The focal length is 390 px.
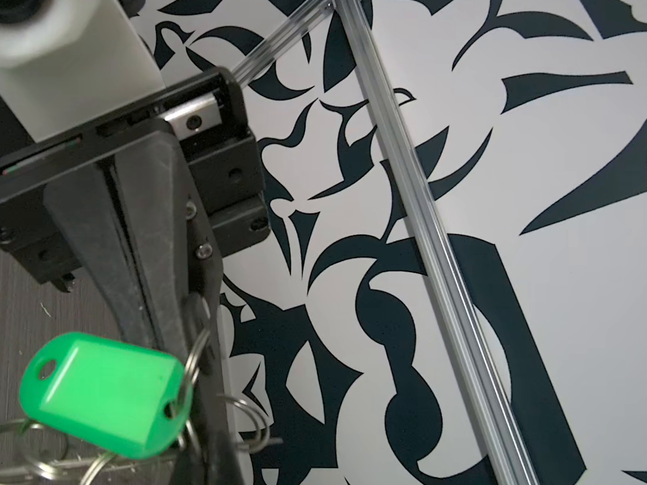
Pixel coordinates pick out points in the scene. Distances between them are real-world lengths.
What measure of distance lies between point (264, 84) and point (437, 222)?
1.525 ft

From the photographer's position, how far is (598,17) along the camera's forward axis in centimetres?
54.7

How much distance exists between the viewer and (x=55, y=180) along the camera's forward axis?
0.107 meters

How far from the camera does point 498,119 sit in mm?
586

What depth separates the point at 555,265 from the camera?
0.532 m

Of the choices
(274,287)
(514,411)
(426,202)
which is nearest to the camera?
(514,411)

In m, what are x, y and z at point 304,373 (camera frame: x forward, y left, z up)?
(0.678, 0.039, -0.202)

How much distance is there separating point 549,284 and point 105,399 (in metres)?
0.535

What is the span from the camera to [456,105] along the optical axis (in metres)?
0.616

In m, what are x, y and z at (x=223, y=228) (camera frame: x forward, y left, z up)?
(0.159, 0.042, 0.005)

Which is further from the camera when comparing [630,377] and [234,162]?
[630,377]

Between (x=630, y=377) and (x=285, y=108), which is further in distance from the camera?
(x=285, y=108)

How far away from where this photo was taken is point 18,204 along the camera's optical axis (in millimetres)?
106

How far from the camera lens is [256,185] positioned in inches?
6.34

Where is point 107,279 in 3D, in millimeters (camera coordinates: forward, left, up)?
(98, 59, -10)

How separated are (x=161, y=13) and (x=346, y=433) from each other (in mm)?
740

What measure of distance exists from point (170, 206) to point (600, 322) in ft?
1.681

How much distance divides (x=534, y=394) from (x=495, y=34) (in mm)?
419

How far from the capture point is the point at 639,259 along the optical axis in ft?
1.636

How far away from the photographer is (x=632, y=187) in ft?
1.674

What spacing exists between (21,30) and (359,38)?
671mm

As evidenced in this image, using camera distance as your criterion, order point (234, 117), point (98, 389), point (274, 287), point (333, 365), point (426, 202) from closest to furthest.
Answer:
point (98, 389), point (234, 117), point (426, 202), point (333, 365), point (274, 287)

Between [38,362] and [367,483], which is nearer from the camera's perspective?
[38,362]
